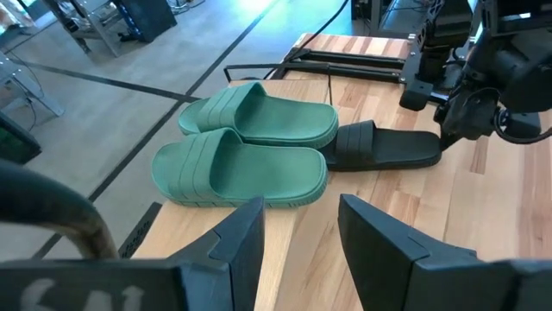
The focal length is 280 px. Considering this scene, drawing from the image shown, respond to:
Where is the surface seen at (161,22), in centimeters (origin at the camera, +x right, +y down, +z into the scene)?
(-138.5, -161.1, 330.3)

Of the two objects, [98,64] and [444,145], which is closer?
[444,145]

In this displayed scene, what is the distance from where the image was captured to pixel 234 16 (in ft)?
10.55

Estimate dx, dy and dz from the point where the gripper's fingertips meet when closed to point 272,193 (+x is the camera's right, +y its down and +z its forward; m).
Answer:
(-0.016, 0.024, 0.240)

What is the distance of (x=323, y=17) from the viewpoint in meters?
2.79

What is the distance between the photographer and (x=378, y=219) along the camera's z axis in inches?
3.15

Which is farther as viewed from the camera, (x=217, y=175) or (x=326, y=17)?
(x=326, y=17)

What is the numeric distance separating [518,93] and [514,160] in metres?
0.27

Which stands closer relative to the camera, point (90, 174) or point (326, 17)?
point (90, 174)

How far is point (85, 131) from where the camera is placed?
237.6 cm

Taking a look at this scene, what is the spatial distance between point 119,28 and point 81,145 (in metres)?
1.85

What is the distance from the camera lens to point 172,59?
9.490 feet

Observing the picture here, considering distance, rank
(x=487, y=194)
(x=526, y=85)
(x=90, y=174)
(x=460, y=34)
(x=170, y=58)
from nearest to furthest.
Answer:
1. (x=526, y=85)
2. (x=487, y=194)
3. (x=460, y=34)
4. (x=90, y=174)
5. (x=170, y=58)

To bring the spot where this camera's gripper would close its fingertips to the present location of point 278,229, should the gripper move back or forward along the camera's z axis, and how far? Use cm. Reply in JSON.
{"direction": "forward", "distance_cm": 23.8}

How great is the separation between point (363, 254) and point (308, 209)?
17.70 inches

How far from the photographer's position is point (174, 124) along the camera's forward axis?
7.198 feet

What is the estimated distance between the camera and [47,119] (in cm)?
262.2

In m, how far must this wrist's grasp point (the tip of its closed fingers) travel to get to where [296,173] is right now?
0.25

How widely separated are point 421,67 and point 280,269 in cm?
57.3

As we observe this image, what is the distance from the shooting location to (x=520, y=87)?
0.30 meters

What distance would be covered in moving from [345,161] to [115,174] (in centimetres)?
193.0

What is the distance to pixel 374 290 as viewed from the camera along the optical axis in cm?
7.6

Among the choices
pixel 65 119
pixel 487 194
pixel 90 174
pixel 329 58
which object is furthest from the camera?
pixel 65 119

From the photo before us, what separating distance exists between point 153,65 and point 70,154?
47.48 inches

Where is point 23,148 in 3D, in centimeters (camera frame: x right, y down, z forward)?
(-204.4, -8.1, 222.0)

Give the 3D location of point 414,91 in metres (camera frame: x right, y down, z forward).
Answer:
(0.221, -0.108, 0.449)

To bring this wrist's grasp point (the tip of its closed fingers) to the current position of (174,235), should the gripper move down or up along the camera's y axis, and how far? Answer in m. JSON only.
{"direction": "down", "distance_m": 0.086}
